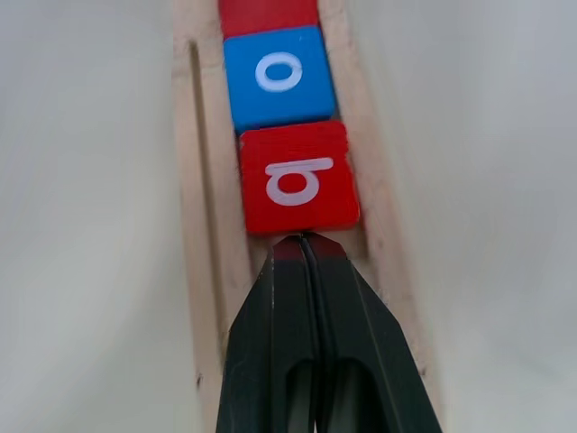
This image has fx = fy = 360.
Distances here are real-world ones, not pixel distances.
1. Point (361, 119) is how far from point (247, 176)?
40 mm
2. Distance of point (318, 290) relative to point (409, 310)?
42 mm
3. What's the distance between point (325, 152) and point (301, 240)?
27 mm
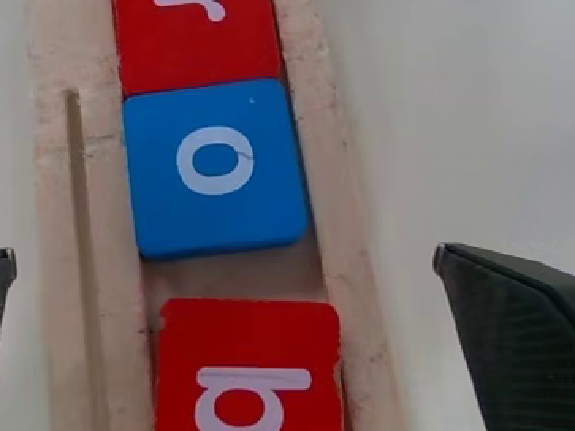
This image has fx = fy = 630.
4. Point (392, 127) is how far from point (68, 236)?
68 mm
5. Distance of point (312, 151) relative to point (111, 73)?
46 mm
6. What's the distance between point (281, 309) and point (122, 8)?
71 mm
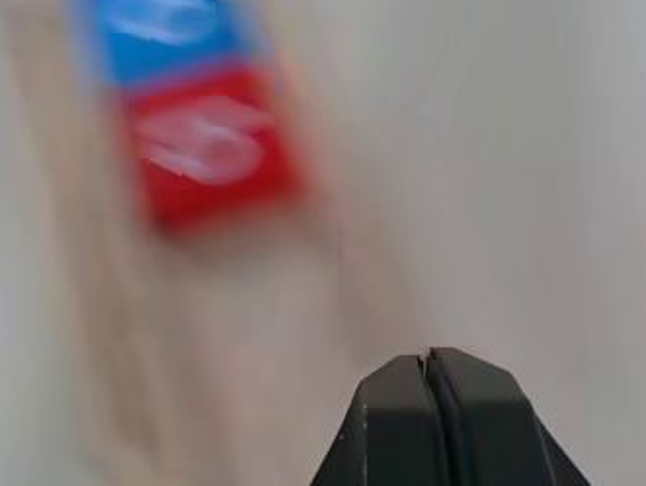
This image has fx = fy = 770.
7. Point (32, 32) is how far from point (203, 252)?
72 mm
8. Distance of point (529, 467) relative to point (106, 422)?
101 mm
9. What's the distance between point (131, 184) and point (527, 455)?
119 mm
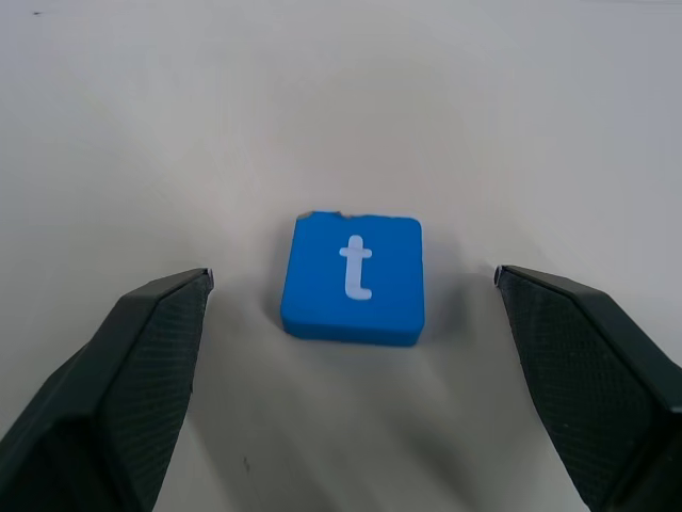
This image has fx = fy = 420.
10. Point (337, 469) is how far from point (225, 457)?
24 mm
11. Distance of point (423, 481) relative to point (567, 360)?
40 mm
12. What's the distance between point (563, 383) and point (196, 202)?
102 mm
